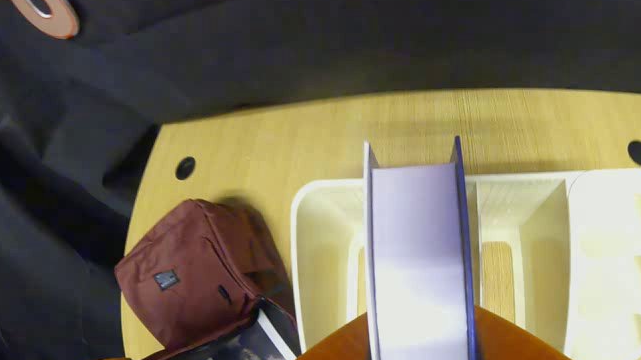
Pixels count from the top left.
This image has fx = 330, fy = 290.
* **farther of the cream plastic bookshelf seen at x=611, y=249 and the white-edged picture book seen at x=420, y=309:** The cream plastic bookshelf.
* **far object pixel x=368, y=55 vs pixel x=309, y=358:** Pixel x=368, y=55.
* **pixel x=404, y=154 observed depth:** 18.4 inches.
* **nearer of pixel x=365, y=340 and pixel x=501, y=287:** Pixel x=365, y=340.
